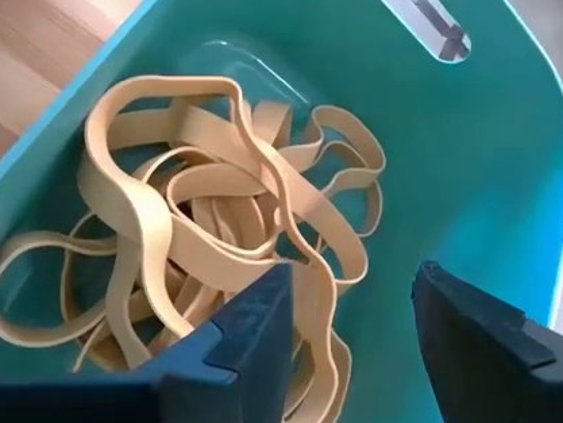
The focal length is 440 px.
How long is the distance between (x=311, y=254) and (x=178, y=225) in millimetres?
56

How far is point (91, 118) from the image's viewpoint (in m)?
0.16

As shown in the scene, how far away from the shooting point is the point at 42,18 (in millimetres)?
203

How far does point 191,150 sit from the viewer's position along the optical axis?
0.571 feet

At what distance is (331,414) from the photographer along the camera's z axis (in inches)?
8.05

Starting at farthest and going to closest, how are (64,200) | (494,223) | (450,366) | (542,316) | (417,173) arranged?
(417,173) > (494,223) > (64,200) > (542,316) > (450,366)

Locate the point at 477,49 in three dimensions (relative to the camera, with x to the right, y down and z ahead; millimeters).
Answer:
(92, -76, 198)

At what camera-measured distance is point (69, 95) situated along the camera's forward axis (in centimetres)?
13.2

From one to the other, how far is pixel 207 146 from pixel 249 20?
0.09 m

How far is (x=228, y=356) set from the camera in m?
0.06

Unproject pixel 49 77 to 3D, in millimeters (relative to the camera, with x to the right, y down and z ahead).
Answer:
(-102, -59, 201)

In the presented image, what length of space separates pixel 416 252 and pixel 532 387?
0.19 m

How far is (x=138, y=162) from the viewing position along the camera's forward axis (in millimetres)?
182

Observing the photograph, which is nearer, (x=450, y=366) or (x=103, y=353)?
(x=450, y=366)

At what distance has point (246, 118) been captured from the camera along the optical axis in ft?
0.62

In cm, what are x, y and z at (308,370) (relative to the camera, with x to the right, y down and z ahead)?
(1.3, 7.5, 20.8)

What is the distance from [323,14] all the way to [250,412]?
19.6cm

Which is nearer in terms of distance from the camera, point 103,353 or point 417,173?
point 103,353

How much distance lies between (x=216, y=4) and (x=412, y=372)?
19.0cm

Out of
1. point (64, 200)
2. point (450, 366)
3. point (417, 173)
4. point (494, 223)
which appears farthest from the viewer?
point (417, 173)

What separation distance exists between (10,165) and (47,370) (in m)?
0.10

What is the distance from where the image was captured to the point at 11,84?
0.19 m
